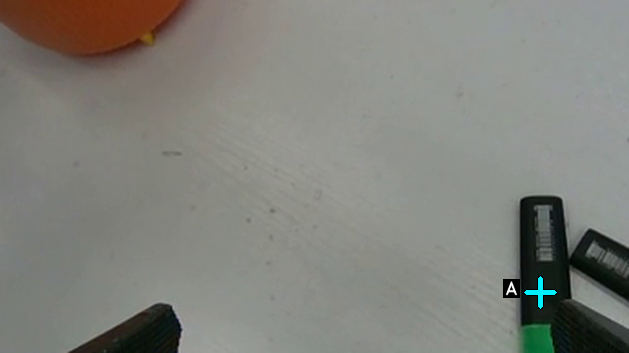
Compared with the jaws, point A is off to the right.
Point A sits 34.2cm from the camera.
